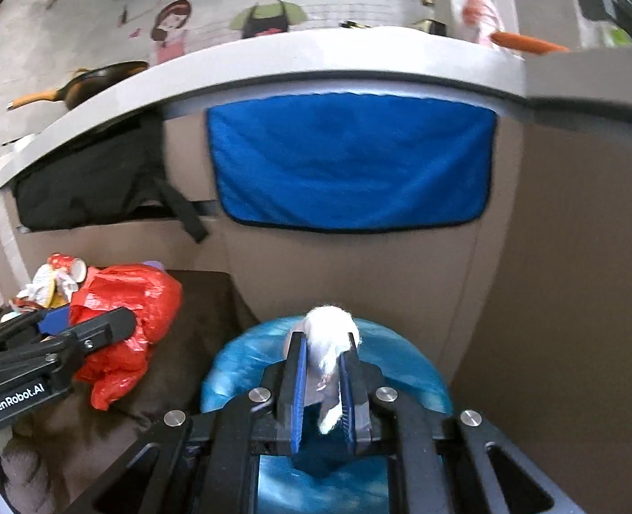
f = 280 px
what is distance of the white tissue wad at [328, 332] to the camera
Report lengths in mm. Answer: The white tissue wad at [328, 332] sits about 119 mm away.
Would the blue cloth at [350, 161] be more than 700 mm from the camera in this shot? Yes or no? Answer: No
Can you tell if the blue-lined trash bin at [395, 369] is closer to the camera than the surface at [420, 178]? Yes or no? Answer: Yes
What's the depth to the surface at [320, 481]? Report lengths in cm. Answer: 15.4 cm from the camera.
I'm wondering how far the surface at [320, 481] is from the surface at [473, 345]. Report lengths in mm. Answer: It comes to 380 mm.
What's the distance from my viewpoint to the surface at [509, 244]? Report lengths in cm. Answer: The depth is 32.0 cm.
